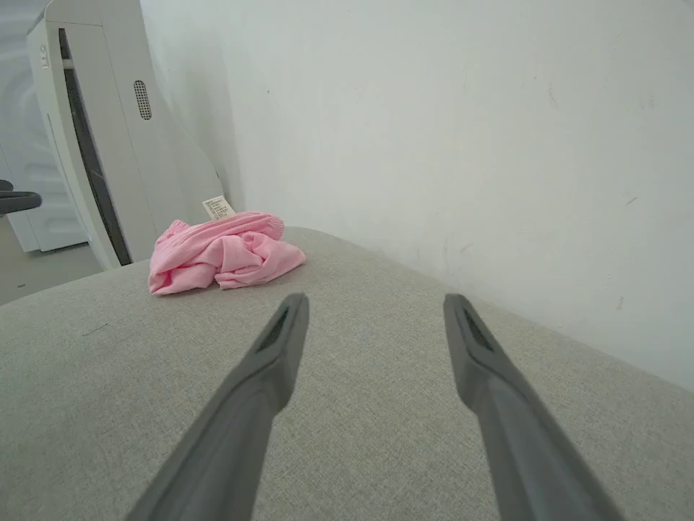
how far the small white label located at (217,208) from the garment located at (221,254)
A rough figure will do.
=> 0.05 metres.
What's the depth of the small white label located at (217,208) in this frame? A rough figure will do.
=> 0.42 metres.
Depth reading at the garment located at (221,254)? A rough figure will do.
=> 0.40 metres.
